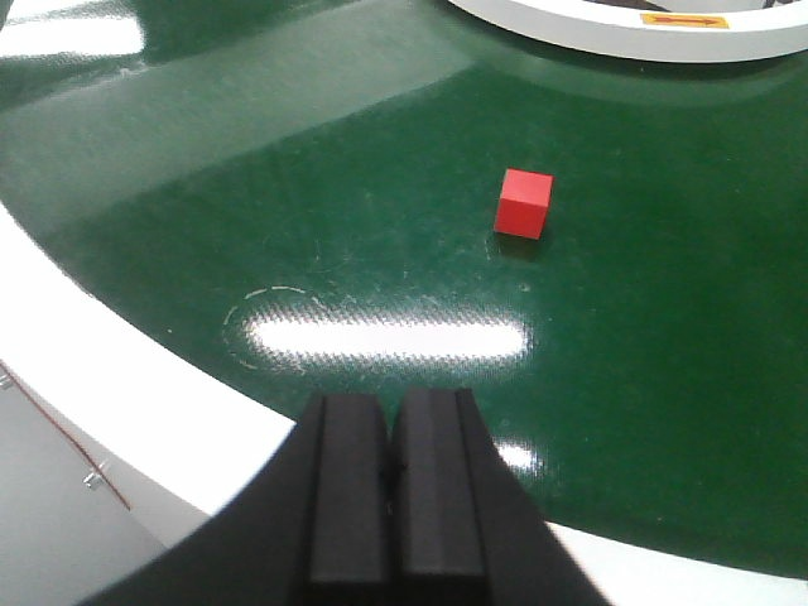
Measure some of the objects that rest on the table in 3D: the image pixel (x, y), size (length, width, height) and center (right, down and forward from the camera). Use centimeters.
1. red cube: [523, 208]; [3.6, 3.5, 3.3]; [8.8, -7.2, 46.5] cm

